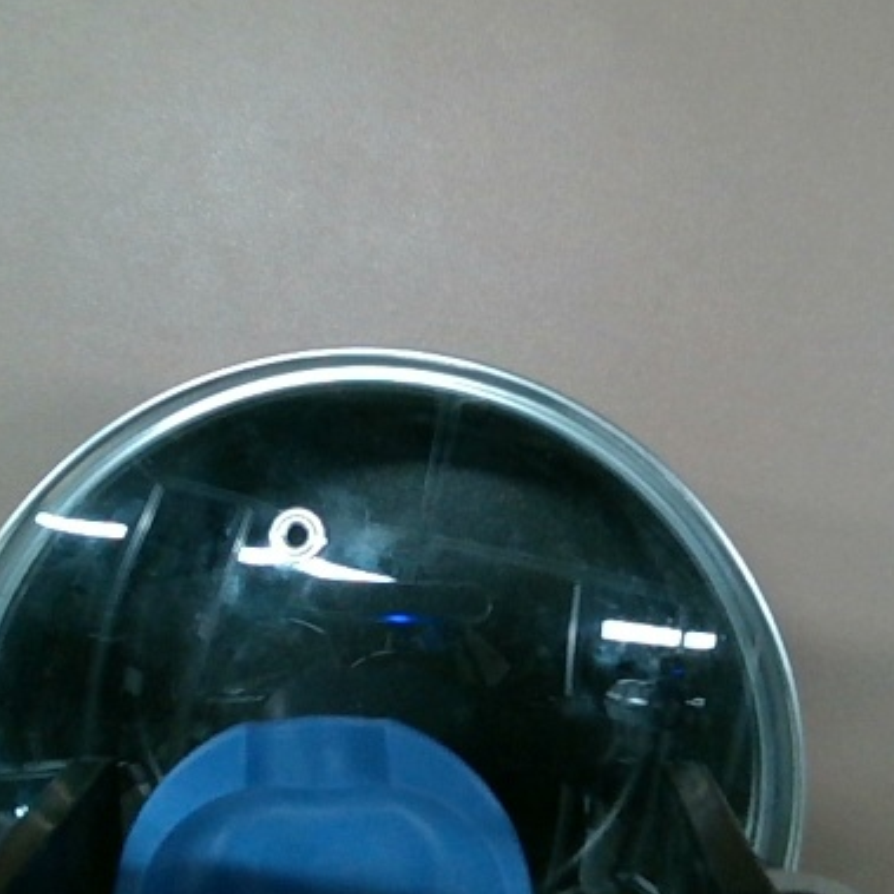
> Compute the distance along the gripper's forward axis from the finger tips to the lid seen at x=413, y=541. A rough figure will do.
2 cm forward.
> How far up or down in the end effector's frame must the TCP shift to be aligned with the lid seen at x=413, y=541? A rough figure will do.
4 cm up.
